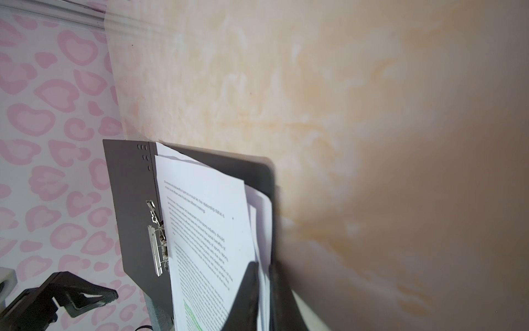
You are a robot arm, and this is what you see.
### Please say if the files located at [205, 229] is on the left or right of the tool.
Left.

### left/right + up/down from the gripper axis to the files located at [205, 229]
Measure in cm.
4.6 cm to the left; 2.6 cm down.

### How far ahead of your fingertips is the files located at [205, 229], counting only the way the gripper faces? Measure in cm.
5.4 cm.

